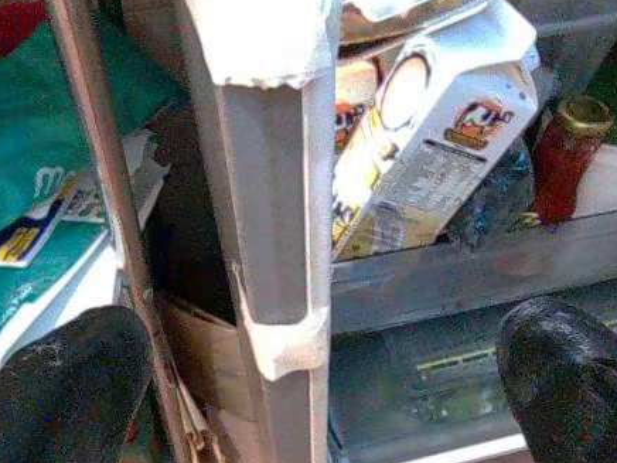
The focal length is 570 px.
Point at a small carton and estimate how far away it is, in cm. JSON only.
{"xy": [456, 99], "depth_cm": 32.4}
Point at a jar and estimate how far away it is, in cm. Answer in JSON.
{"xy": [566, 149], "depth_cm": 39.0}
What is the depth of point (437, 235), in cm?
41.6
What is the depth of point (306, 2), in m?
0.13
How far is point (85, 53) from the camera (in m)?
0.29
